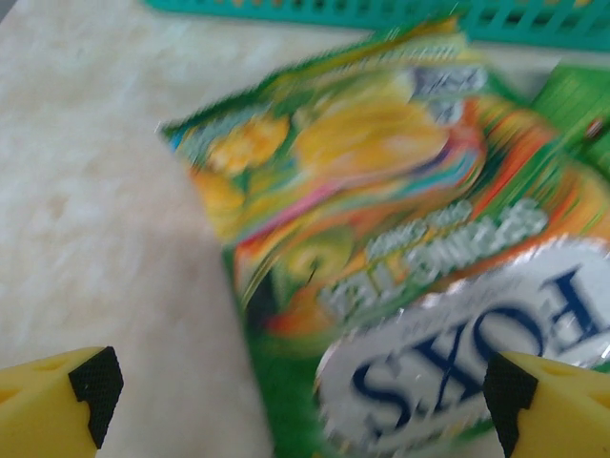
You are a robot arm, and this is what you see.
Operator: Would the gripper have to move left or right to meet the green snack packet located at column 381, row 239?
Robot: right
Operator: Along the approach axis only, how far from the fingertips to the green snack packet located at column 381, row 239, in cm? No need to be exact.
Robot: 3
